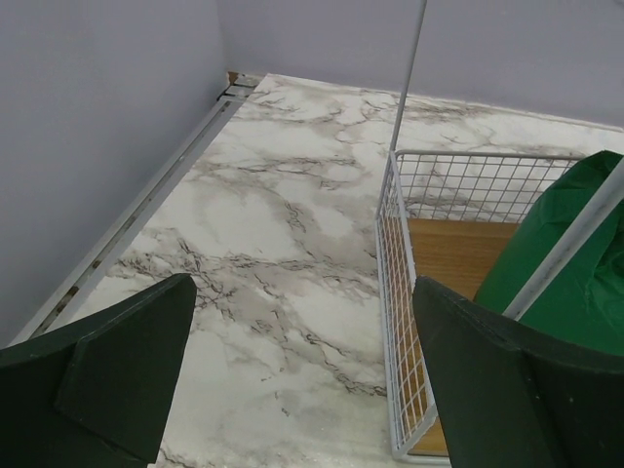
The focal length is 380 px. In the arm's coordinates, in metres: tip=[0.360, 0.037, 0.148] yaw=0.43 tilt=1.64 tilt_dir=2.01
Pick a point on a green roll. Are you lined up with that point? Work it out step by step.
Green roll: pixel (579, 309)
Going straight down, the gripper lands at: (297, 409)
Offset right in the picture ~ 0.126 m
Offset up in the picture ~ 0.006 m
Picture right, in the arm's axes = (cos(yaw), sin(yaw)) = (cos(0.43), sin(0.43)) = (0.909, 0.417)
Picture up, in the arm's axes = (-sin(yaw), cos(yaw)) = (-0.417, 0.909)
Move = offset right * picture right + offset up * picture up = 0.126 * (0.909, 0.417) + 0.006 * (-0.417, 0.909) = (0.112, 0.058) m
New position = tip + move = (0.360, 0.037) + (0.112, 0.058) = (0.472, 0.095) m
Distance to move = sqrt(0.112**2 + 0.058**2) = 0.126 m
Lined up (within 0.02 m)? 0.126 >= 0.02, so no
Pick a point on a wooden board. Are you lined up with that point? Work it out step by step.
Wooden board: pixel (455, 253)
Going straight down, the gripper lands at: (297, 409)
Offset right in the picture ~ 0.128 m
Offset up in the picture ~ 0.123 m
Picture right, in the arm's axes = (cos(yaw), sin(yaw)) = (cos(0.43), sin(0.43)) = (0.909, 0.417)
Picture up, in the arm's axes = (-sin(yaw), cos(yaw)) = (-0.417, 0.909)
Move = offset right * picture right + offset up * picture up = 0.128 * (0.909, 0.417) + 0.123 * (-0.417, 0.909) = (0.065, 0.165) m
New position = tip + move = (0.360, 0.037) + (0.065, 0.165) = (0.425, 0.202) m
Distance to move = sqrt(0.065**2 + 0.165**2) = 0.177 m
Lined up (within 0.02 m)? 0.177 >= 0.02, so no
